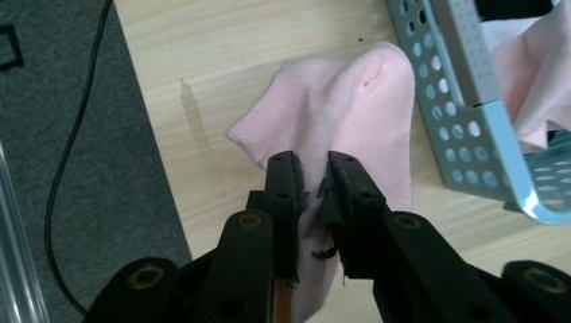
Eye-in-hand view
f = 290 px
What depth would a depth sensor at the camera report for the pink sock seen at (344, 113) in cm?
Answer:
12.2 centimeters
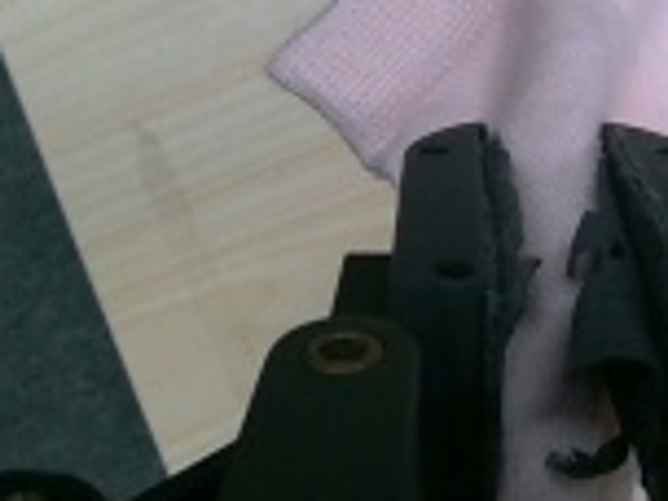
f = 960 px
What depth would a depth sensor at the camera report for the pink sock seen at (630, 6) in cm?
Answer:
11.3 centimeters
